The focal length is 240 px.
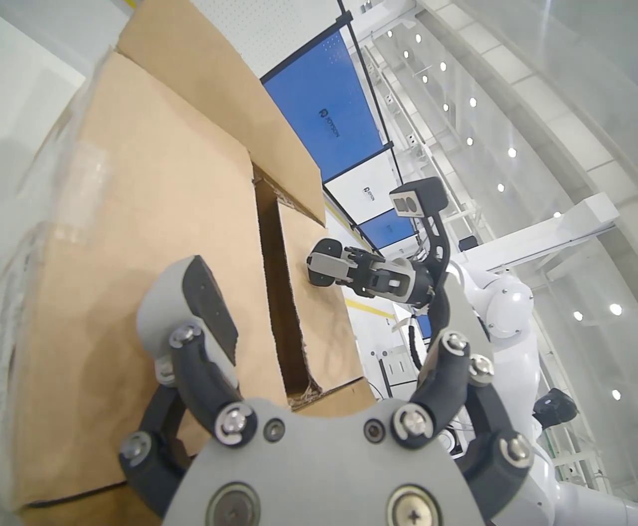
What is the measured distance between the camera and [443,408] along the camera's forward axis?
2.52 inches

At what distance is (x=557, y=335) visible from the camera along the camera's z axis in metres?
4.96

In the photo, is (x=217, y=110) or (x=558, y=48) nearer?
(x=217, y=110)

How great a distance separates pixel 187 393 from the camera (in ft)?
0.22

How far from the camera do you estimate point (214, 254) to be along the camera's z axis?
158 mm

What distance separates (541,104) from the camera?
13.266 feet

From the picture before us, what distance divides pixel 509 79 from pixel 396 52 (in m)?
2.96

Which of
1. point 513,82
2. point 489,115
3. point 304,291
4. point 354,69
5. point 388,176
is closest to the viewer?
point 304,291

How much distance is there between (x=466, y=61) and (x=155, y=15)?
7483 millimetres

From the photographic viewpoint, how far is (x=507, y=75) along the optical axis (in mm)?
4315

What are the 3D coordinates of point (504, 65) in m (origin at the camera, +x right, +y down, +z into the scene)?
(3.578, -3.976, 4.351)

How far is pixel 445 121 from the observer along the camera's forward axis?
5786mm

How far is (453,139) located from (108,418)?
287.58 inches

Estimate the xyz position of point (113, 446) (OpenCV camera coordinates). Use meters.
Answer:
(-0.076, 0.066, 0.078)

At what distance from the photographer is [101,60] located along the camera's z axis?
0.13 m

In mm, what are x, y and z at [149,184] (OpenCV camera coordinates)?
(-101, -45, 132)

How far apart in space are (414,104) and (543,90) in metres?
2.67

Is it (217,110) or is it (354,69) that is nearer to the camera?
(217,110)

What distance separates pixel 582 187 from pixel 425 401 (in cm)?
617.8

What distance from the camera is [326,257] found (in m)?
0.26

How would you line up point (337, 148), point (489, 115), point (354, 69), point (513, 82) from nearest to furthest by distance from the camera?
point (354, 69) < point (337, 148) < point (513, 82) < point (489, 115)

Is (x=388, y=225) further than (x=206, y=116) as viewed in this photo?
Yes

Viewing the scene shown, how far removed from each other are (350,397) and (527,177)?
644.6 cm
